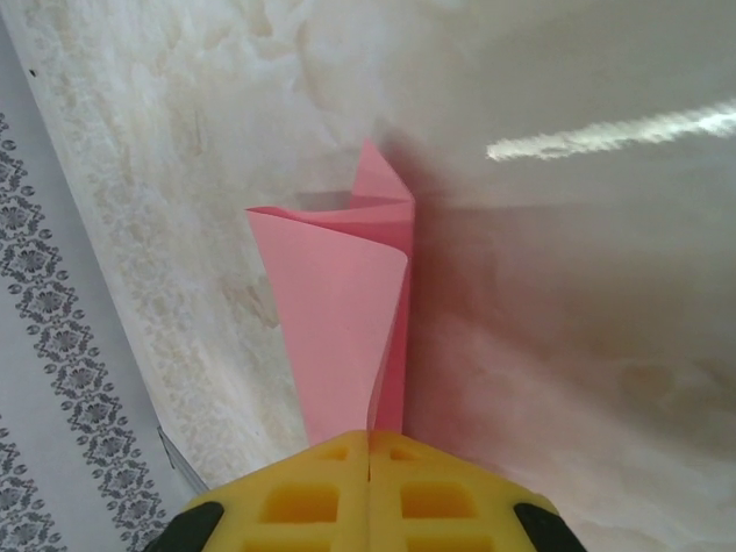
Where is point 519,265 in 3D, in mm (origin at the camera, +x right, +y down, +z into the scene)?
(32, -2, 95)

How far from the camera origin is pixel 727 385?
0.238ft

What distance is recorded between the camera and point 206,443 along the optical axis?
0.428 meters

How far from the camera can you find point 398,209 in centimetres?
11.1

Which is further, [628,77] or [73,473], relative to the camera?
[73,473]

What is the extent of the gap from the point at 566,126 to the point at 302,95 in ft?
0.264

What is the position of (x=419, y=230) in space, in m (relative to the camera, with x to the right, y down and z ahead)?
(0.013, -0.011, 0.115)

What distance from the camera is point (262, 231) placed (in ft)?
0.540

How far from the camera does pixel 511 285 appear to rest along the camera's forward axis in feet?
0.324

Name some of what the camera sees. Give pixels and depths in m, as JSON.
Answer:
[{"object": "marbled table", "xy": [555, 346], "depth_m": 0.095}]

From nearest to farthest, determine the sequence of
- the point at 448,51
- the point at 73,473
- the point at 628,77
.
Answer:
the point at 628,77, the point at 448,51, the point at 73,473

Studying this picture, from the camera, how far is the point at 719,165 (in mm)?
64

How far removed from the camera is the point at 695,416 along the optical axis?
7.8 cm

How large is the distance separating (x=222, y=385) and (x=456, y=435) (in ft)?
0.725

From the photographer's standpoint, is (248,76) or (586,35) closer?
(586,35)

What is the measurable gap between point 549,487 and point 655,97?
0.088 meters

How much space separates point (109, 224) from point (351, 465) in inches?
17.34

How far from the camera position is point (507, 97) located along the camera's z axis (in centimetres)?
8.5
